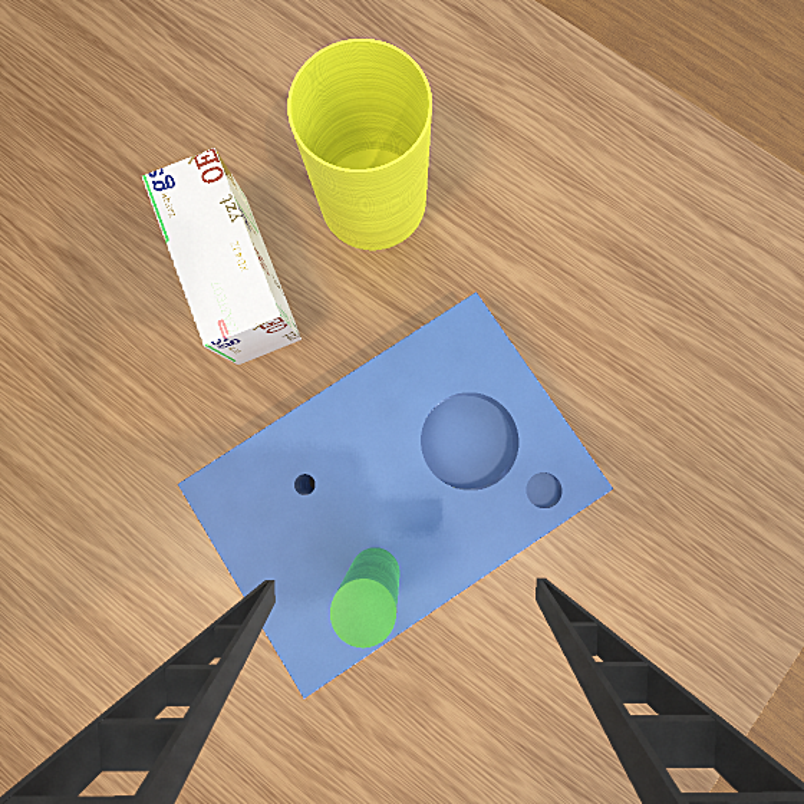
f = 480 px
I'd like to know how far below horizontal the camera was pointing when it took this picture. 84°
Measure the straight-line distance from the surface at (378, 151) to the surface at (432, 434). 0.19 m
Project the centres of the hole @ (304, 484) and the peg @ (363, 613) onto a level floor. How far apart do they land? 0.06 m
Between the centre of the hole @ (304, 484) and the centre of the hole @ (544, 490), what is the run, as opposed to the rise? 0.13 m
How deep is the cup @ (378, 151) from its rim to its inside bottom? 0.08 m
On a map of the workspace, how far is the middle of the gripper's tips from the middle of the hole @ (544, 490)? 0.08 m
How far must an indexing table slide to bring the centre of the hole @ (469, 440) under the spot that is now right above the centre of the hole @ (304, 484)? 0.09 m
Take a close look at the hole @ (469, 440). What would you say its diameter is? 0.05 m
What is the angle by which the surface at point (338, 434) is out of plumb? 90°
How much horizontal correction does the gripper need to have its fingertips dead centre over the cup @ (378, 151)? 0.21 m
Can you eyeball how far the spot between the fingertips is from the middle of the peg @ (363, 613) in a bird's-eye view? 0.02 m
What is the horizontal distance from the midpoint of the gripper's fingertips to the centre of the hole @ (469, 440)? 0.06 m
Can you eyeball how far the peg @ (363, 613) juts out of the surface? 0.06 m
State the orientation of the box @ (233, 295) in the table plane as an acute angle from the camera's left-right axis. 68°
